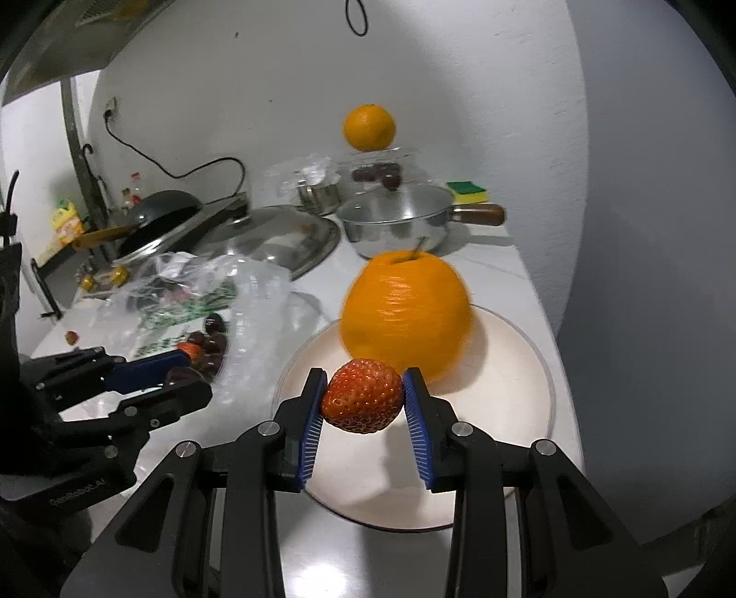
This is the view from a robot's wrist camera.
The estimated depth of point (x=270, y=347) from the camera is 220 millimetres.
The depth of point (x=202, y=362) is 255 millimetres.
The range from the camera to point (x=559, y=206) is 533 millimetres.
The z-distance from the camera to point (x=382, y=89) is 487 millimetres.
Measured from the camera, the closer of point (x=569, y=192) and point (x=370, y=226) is point (x=370, y=226).
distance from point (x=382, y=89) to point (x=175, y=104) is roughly 627 millimetres
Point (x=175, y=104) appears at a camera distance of 556 millimetres.
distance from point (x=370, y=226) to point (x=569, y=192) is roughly 534 millimetres
